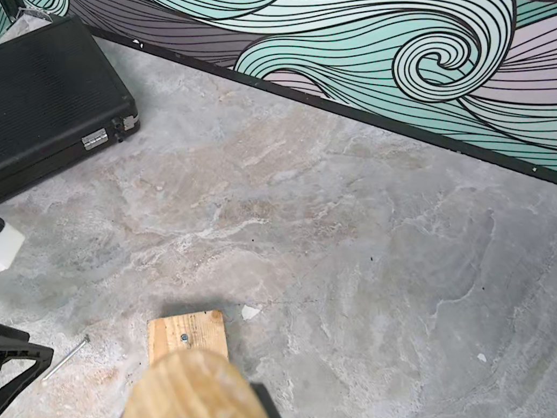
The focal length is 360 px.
the depth at the surface at (314, 151)? Answer: The depth is 547 mm.
how far is the surface at (37, 274) from the surface at (551, 281) in real life Answer: Best guess: 618 mm.
What's the z-distance of the surface at (213, 131) from the camera? Answer: Approximately 529 mm.
Give me the depth of the surface at (218, 369). Answer: Roughly 77 mm from the viewpoint.
How far into the scene is the surface at (269, 169), counting from the camera? Answer: Maybe 517 mm.
Estimate how far from the lens the surface at (37, 274) is. Answer: Around 381 mm.
how far the surface at (290, 216) from the surface at (314, 151) Answer: 110 mm or so.
